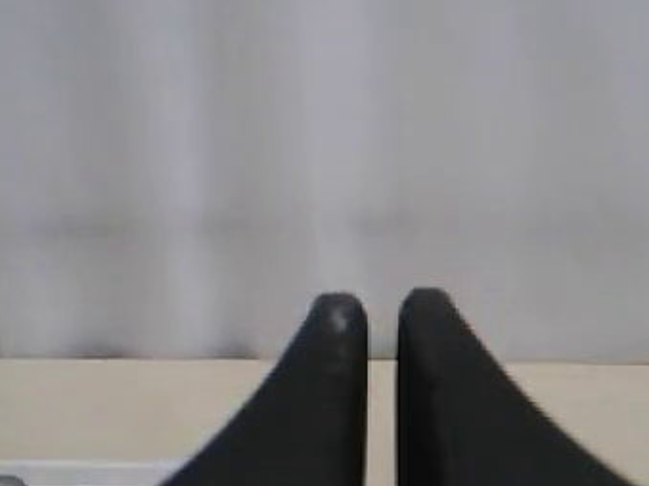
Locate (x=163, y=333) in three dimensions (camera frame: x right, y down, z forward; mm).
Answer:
(-131, 73, 788)

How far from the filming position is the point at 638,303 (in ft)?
2.312

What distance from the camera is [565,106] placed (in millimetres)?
661

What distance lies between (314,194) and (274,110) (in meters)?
0.072

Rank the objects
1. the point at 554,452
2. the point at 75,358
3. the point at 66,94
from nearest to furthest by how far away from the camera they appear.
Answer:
the point at 554,452 < the point at 66,94 < the point at 75,358

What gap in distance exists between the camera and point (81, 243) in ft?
2.532

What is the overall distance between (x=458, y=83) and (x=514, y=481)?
615mm

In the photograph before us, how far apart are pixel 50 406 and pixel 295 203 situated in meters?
0.236

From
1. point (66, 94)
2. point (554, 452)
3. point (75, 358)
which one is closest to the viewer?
point (554, 452)

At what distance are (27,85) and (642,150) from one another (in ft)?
1.522

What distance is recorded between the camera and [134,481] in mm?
614

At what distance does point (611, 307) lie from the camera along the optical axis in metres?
0.709

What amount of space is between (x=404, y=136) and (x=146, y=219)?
0.715 ft

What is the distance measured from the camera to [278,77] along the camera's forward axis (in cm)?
69.1

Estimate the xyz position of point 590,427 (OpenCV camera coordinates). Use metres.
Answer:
(0.177, 0.122, 0.642)

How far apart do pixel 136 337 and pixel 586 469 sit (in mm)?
741

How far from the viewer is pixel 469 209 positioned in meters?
0.701

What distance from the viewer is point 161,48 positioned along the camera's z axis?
2.296 feet

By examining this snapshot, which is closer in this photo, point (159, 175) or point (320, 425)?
point (320, 425)

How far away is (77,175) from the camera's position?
0.751 metres

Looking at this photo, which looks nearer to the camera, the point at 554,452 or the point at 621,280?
the point at 554,452

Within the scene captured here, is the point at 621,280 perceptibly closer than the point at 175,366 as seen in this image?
Yes

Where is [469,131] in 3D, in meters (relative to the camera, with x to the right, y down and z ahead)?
(0.106, -0.081, 0.680)
